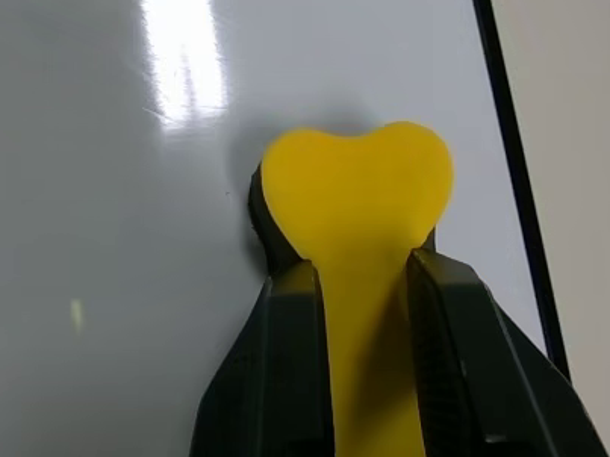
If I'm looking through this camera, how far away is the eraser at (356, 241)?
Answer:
The camera is 9.7 cm from the eraser at (356, 241).
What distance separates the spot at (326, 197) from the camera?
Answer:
Approximately 9.7 cm.
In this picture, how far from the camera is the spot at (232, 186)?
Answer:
Around 10.8 cm.
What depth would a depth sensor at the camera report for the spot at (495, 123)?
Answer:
The depth is 12.2 cm.
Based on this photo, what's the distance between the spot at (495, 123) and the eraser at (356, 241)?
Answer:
They're about 4.6 cm apart.
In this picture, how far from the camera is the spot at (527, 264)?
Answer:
12.1 cm from the camera.
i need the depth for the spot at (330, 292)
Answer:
It's about 9.5 cm away.
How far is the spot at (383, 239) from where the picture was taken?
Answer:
9.8 cm.
